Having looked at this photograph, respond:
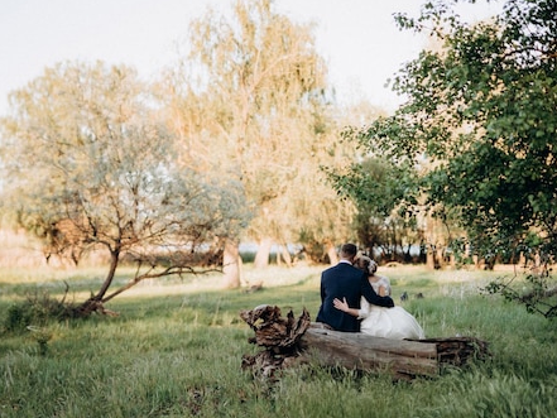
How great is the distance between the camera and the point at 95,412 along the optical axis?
692 cm

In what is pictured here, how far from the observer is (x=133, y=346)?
11.4m

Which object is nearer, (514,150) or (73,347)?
(514,150)

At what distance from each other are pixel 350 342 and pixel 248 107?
21.2 meters

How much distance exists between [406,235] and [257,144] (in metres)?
14.7

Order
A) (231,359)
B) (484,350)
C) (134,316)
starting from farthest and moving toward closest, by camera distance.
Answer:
1. (134,316)
2. (231,359)
3. (484,350)

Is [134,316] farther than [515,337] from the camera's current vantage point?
Yes

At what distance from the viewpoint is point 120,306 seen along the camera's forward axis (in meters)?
19.0

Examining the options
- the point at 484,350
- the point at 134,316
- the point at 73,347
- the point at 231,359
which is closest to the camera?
the point at 484,350

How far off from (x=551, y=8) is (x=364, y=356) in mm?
5101

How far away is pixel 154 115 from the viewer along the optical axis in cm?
1757

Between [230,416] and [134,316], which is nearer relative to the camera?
[230,416]

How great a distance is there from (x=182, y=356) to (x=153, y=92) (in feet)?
66.1

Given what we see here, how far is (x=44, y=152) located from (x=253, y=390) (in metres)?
10.3

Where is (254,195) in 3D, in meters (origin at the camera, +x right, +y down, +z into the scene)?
(-1.14, -0.66, 25.94)

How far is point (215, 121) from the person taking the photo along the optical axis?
2743 centimetres

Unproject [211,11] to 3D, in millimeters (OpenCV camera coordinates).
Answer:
(-3409, -10029, 27617)

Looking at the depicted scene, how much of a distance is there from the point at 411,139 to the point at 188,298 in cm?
1450

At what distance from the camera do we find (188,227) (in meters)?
15.7

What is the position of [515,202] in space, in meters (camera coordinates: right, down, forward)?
(3.11, -0.08, 7.15)

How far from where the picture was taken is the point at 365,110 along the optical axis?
3359 centimetres

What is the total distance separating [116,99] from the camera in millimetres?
16100

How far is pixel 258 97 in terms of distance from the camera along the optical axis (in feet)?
92.5
